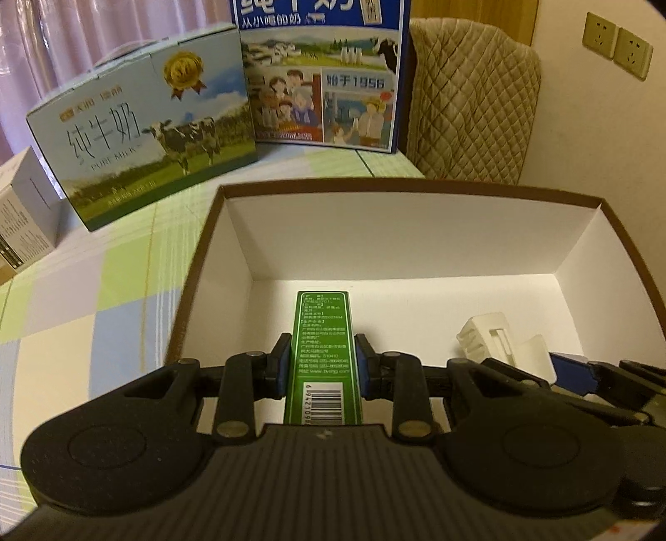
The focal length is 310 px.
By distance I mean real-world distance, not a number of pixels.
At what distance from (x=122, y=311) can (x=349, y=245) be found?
0.247m

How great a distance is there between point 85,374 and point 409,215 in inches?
13.50

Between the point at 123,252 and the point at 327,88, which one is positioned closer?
the point at 123,252

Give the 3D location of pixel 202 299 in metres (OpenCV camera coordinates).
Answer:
(-0.073, 0.020, 0.174)

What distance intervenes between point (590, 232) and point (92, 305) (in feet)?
1.772

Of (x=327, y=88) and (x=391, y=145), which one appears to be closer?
(x=327, y=88)

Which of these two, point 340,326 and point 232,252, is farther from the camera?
point 232,252

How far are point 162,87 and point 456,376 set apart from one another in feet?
1.250

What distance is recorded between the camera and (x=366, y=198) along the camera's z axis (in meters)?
0.218

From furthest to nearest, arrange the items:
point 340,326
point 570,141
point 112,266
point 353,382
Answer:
point 570,141
point 112,266
point 340,326
point 353,382

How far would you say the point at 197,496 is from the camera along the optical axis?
3.9cm

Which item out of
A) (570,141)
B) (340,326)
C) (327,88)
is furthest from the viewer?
(570,141)

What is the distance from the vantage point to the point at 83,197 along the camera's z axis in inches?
12.28

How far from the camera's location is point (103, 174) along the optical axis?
1.018ft

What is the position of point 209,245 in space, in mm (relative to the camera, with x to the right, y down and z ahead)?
(-73, -13, 188)

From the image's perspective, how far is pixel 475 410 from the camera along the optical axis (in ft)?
0.205

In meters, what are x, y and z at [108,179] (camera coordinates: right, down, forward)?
(-0.279, -0.110, 0.319)

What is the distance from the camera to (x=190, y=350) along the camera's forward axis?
0.502 ft

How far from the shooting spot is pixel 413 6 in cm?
38.1

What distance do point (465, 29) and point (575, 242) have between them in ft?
1.427

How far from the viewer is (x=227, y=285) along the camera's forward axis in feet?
0.728

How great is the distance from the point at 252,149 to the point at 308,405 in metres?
0.381

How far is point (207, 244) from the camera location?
0.186 m
